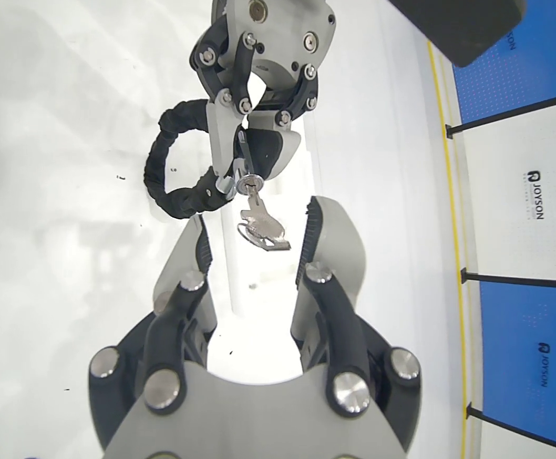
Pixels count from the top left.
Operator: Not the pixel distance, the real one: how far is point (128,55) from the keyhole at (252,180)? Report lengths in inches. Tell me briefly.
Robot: The distance from point (128,55) to the keyhole at (252,180) is 15.4 inches.
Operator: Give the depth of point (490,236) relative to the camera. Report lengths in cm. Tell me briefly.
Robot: The camera sees point (490,236) at a depth of 250.0 centimetres.
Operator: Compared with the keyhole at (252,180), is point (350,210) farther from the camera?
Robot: yes
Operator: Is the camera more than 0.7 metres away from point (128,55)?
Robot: no
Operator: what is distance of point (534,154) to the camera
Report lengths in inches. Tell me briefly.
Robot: Point (534,154) lies at roughly 83.3 inches from the camera.
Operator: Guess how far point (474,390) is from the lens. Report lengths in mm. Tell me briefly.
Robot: The depth of point (474,390) is 2698 millimetres.
